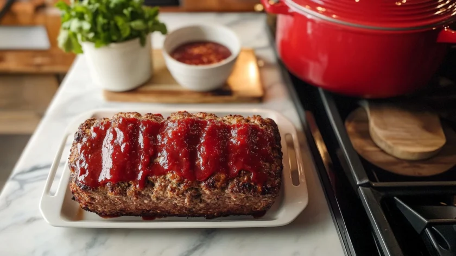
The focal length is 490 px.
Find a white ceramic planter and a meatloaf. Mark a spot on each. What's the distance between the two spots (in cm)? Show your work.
White ceramic planter: at (119, 64), depth ≈ 71.5 cm
Meatloaf: at (176, 165), depth ≈ 55.7 cm
Difference across the image ≈ 16.8 cm
Depth difference = 71.5 - 55.7 = 15.8 cm
Straight-line distance = sqrt(difference across the image^2 + depth difference^2) = sqrt(16.8^2 + 15.8^2) = 23.1 cm
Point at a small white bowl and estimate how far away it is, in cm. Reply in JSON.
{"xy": [202, 71], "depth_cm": 70.8}
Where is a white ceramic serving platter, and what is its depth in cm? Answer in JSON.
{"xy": [274, 216], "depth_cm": 59.0}
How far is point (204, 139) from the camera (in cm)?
57.5
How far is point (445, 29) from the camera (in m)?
0.606
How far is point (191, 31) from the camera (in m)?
0.787
